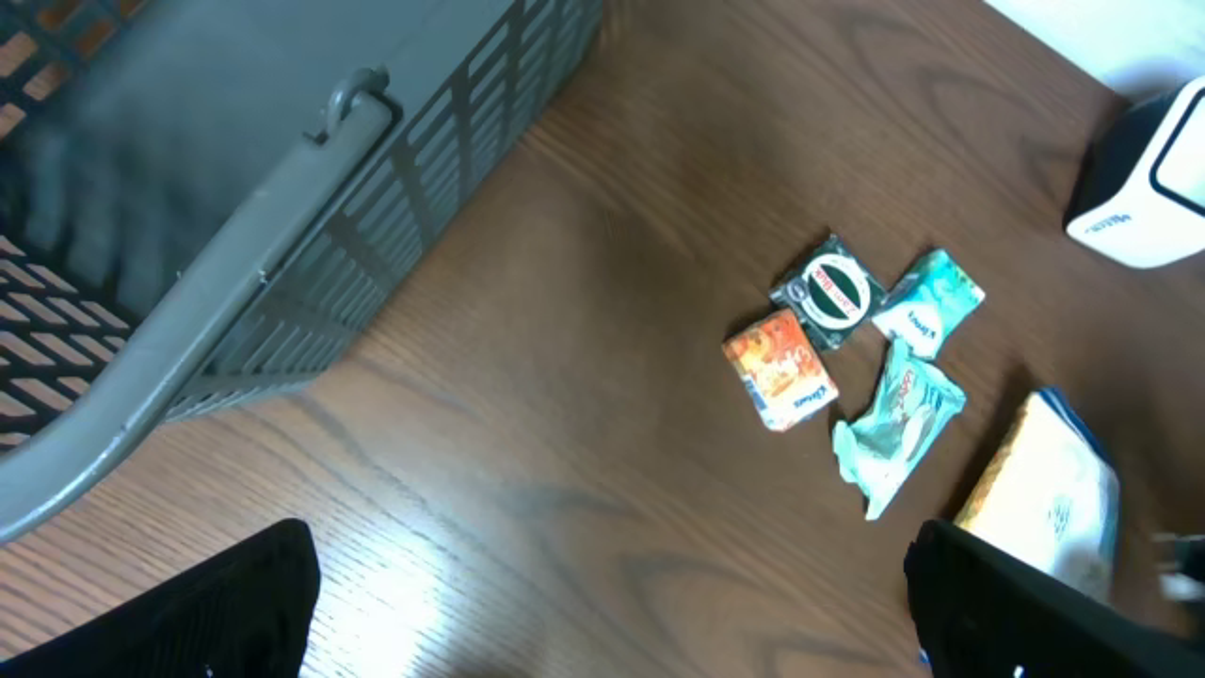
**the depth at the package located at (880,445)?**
17.4 inches

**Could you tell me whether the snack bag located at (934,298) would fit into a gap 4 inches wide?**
yep

